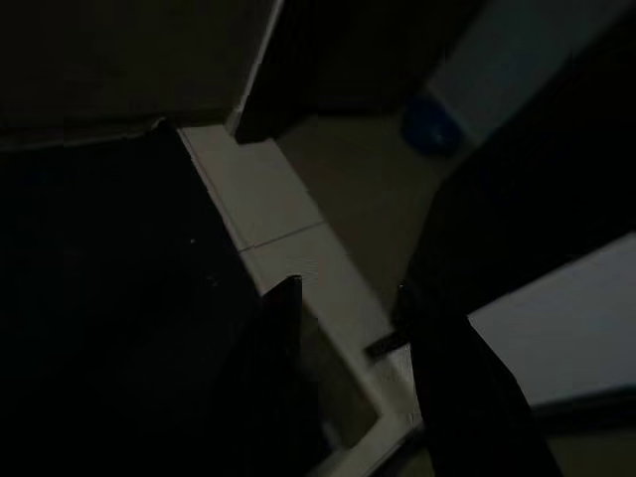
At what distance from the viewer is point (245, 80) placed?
998 mm

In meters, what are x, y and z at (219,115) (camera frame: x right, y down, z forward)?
(-0.264, -0.321, 1.085)

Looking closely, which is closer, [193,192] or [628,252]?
[628,252]

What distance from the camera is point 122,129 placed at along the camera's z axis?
95.5 cm

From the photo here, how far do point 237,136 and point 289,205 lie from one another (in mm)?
245

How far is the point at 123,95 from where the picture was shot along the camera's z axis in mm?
870

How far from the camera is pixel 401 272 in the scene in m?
1.099

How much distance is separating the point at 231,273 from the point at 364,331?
341mm

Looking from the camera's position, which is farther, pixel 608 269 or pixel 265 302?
pixel 608 269

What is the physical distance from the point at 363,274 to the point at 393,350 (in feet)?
0.840

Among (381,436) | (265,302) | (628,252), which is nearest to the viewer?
(265,302)

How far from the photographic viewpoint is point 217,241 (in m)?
0.922

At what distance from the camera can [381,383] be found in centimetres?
87.3

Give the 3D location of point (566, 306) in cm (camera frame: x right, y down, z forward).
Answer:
(32.5, 9.4, 51.6)

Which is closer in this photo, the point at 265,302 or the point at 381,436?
the point at 265,302

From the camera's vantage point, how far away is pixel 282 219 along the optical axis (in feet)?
3.382

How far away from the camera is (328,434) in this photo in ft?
2.617

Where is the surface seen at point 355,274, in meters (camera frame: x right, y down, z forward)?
(0.099, 0.104, 1.029)

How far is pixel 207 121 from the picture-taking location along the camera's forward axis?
1088 millimetres

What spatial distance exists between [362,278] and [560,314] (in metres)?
0.546

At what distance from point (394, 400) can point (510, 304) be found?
0.391m

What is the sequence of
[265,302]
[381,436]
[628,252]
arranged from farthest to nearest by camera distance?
[381,436] > [628,252] > [265,302]

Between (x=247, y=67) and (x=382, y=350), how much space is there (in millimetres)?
732
